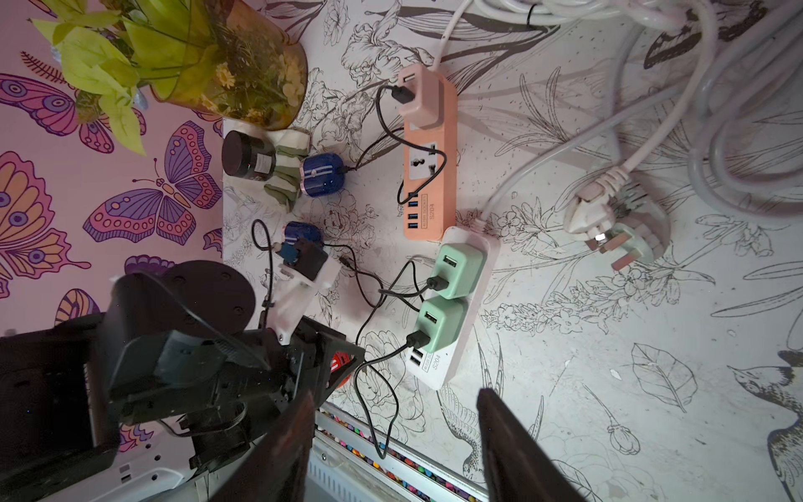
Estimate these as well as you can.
the green adapter at pixel (441, 314) left/right of gripper: right
fingertip approach offset of the orange power strip at pixel (430, 210) (centimetres): 21.6
the white power strip at pixel (436, 370) distance from fingertips (centimetres): 21.4
